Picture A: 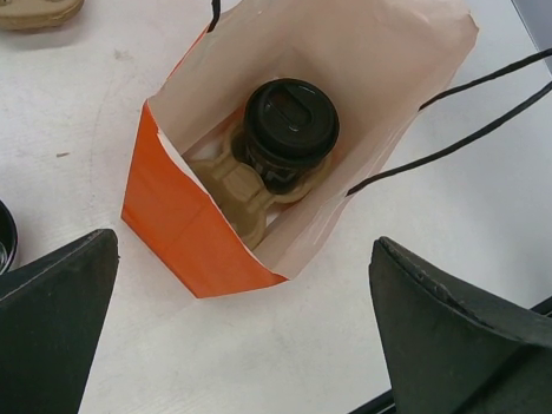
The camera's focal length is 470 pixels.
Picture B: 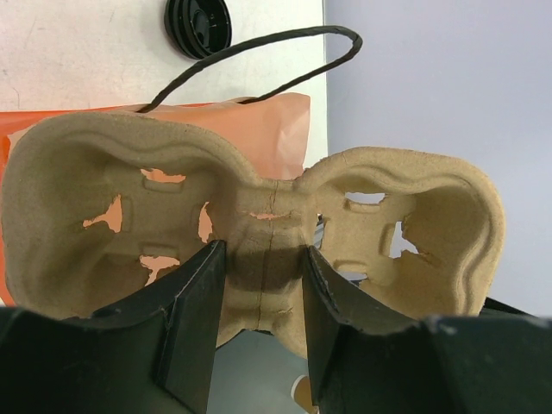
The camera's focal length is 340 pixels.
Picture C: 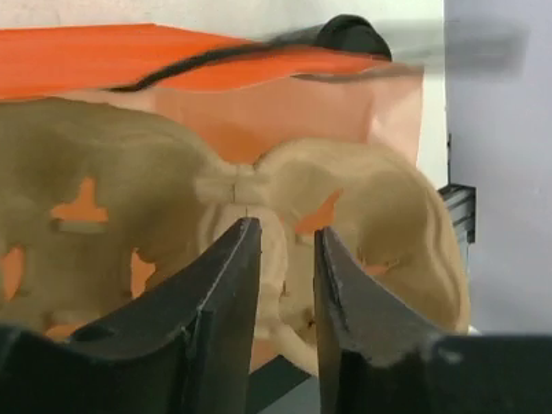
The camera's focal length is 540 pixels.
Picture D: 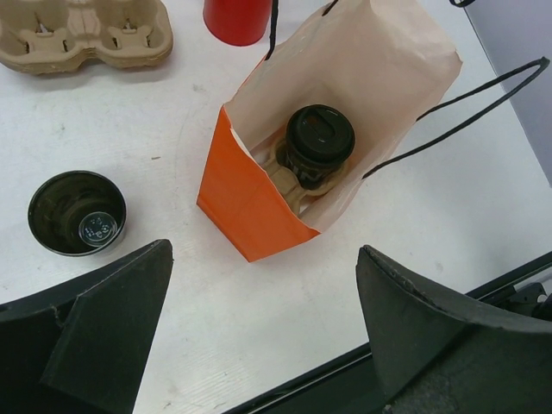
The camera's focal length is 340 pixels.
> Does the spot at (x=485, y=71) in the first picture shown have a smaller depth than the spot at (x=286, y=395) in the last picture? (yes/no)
no
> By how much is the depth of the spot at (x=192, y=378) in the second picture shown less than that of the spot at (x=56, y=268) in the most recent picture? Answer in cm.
31.5 cm
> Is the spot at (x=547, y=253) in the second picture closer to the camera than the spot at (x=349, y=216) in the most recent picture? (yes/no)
no
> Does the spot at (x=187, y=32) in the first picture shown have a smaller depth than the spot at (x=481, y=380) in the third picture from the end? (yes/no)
no
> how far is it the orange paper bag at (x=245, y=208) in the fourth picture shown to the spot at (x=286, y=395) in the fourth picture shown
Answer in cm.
28.4 cm
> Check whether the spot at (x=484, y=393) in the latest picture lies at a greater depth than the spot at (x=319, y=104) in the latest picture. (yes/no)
no
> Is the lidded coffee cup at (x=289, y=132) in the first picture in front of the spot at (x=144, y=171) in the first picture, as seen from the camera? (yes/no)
no
